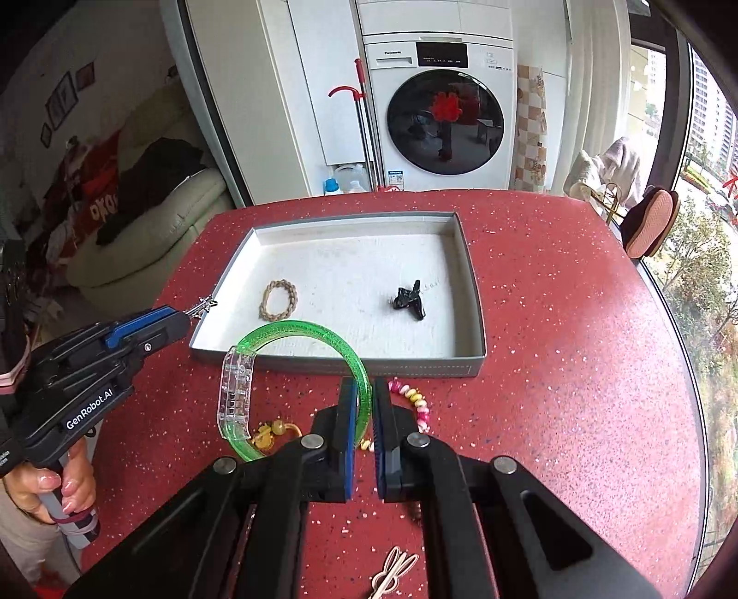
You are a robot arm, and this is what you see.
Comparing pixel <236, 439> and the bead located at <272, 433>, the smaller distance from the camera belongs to pixel <236, 439>.
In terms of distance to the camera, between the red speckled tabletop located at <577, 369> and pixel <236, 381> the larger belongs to the red speckled tabletop located at <577, 369>.
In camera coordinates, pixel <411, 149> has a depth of 1.064 metres.
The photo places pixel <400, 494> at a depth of 0.062 metres.
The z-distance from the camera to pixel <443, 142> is 1.011 metres.
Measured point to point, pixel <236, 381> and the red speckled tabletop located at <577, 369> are 0.289 metres apart.
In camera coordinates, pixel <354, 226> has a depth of 0.369 metres.
